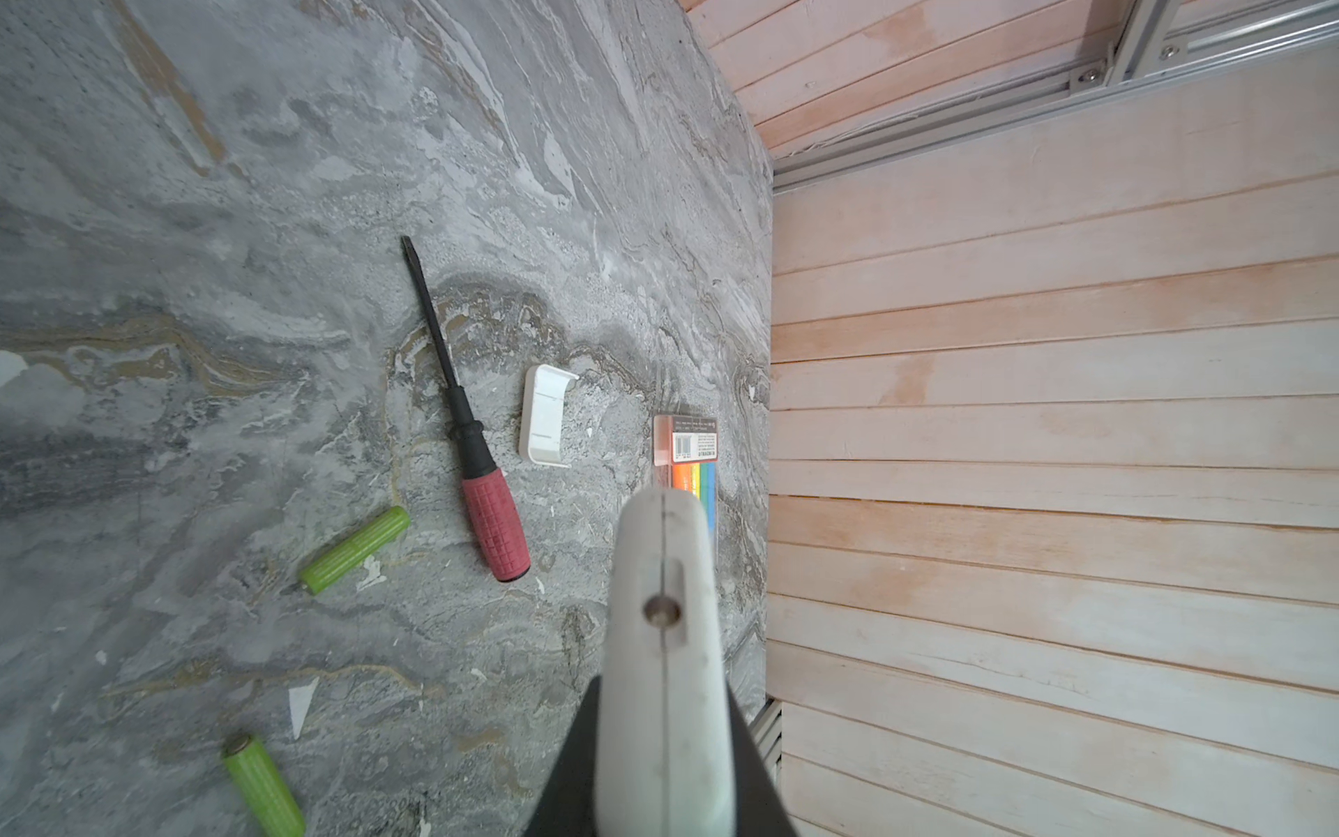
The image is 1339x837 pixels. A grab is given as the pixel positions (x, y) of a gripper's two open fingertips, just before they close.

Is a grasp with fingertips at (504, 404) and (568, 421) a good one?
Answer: Yes

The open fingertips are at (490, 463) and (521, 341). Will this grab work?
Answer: No

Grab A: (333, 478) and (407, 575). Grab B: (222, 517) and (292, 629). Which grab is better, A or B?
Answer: A

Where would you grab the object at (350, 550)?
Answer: [[331, 511], [370, 579]]

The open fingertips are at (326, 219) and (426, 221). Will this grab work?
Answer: No

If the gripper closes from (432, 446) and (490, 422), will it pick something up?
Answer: Yes

